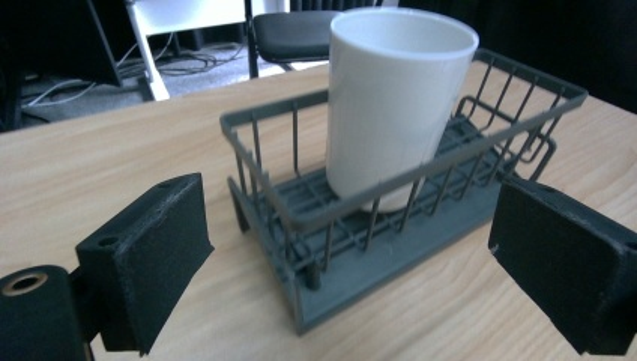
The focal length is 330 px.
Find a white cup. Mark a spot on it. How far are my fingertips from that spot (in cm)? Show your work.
Where the fingertips would meet: pixel (346, 202), depth ≈ 11.4 cm
White cup: pixel (380, 113), depth ≈ 15.6 cm
Ahead = object depth - fingertip depth = 15.6 - 11.4 = 4.2 cm
Right of the fingertips ≈ 2.0 cm
Down from the fingertips ≈ -4.0 cm
Total distance = √(ahead² + right² + down²) = √(4.2² + 2.0² + (-4.0)²) = 6.1 cm
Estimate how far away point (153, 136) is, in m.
0.34
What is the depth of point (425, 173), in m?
0.16
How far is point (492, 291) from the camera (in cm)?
22.2
